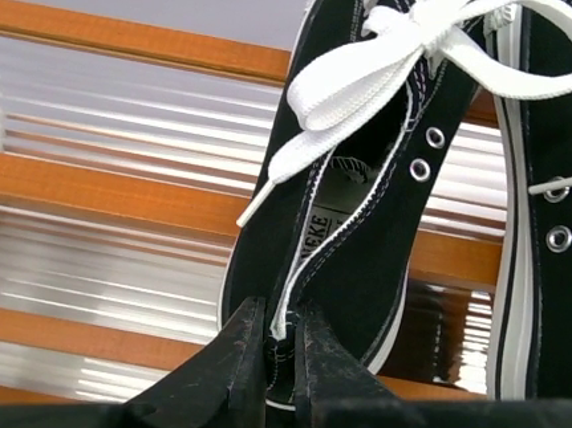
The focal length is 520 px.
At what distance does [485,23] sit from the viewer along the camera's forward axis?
0.620ft

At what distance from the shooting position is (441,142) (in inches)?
6.86

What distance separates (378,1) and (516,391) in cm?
14.7

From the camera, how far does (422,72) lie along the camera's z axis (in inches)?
6.63

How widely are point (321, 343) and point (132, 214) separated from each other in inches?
5.43

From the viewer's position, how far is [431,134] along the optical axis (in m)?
0.173

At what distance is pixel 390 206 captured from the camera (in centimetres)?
16.3

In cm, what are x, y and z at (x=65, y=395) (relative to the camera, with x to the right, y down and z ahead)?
(-19.3, 15.9, 44.7)

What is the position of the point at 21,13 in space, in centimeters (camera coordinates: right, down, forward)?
(-12.8, -9.7, 26.2)

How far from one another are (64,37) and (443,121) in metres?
0.186

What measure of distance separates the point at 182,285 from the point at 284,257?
37.1 cm

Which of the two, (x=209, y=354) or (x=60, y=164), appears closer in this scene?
(x=209, y=354)

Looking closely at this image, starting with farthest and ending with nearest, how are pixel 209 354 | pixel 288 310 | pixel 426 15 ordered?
pixel 426 15 → pixel 288 310 → pixel 209 354

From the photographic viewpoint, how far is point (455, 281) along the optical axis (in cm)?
21.9

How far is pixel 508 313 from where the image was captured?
0.607 feet

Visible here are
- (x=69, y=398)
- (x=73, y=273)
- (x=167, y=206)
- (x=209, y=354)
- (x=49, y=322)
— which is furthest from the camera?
(x=73, y=273)

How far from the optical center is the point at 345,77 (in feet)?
0.470

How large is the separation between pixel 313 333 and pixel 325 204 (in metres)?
0.059

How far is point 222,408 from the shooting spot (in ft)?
0.235

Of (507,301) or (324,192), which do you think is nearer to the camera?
(324,192)

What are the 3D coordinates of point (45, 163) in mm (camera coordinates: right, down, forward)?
(-103, -21, 228)

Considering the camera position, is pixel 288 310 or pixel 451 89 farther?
pixel 451 89

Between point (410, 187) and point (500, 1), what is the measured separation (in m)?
0.068
